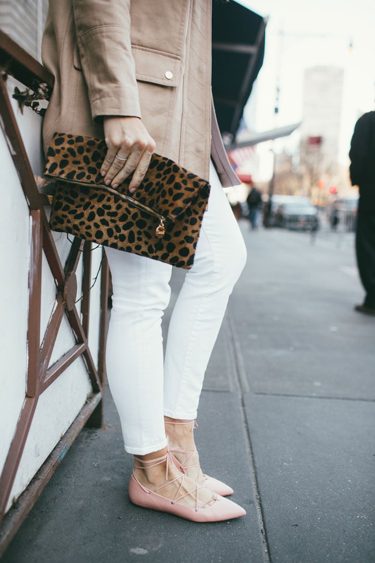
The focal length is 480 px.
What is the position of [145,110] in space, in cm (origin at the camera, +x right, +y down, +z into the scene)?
(-11, -45, 124)

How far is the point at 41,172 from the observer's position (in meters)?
1.24

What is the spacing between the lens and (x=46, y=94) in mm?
1175

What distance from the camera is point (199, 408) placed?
2.26 meters

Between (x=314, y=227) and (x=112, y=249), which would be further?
(x=314, y=227)

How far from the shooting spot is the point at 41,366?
1.26 meters

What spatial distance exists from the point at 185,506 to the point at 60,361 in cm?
56

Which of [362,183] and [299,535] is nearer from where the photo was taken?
[299,535]

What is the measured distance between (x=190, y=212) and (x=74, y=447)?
1.10 m

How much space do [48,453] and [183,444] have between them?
41cm

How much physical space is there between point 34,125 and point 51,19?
34cm

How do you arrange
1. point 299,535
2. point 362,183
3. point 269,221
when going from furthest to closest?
point 269,221 → point 362,183 → point 299,535

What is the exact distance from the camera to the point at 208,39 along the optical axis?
4.54ft

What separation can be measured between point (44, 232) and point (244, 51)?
412 cm

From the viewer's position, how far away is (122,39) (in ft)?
3.83

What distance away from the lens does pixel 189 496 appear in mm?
1403

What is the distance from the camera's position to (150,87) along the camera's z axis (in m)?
1.25

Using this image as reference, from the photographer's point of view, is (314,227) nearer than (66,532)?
No

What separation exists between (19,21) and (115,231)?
3612 mm

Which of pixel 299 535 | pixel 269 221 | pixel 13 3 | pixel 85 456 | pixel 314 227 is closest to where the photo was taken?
pixel 299 535

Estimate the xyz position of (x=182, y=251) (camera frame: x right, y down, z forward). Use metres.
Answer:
(-0.01, -0.07, 1.16)

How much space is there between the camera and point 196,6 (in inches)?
53.2

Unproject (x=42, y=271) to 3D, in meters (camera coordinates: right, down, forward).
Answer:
(-0.38, -0.03, 1.27)
